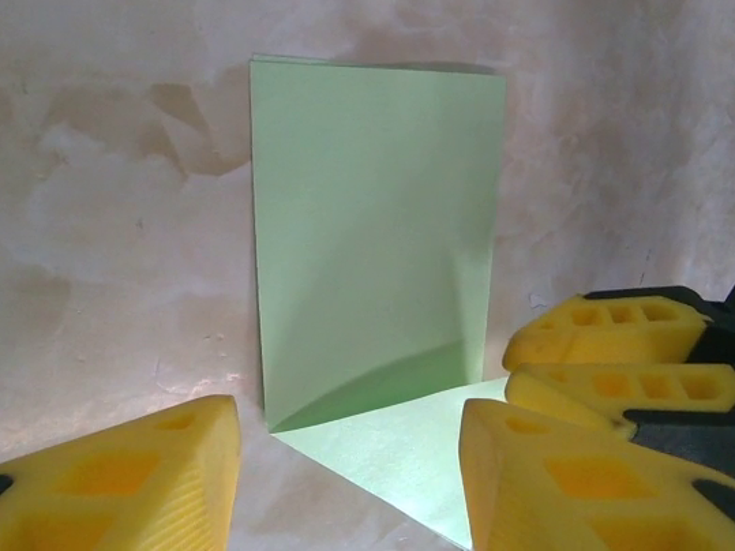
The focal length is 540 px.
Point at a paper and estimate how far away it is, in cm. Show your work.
Location: (377, 161)
Edge pixels: (351, 459), (378, 69)
Size in the image = √((378 - 351)² + (459 - 69)²) = 391 px
True size ≈ 12.3 cm
Depth = focal length · true size / size in the image = 540 · 12.3 / 391 = 17.0 cm
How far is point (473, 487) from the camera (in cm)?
8.6
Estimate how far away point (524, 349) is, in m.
0.19
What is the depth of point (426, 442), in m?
0.20
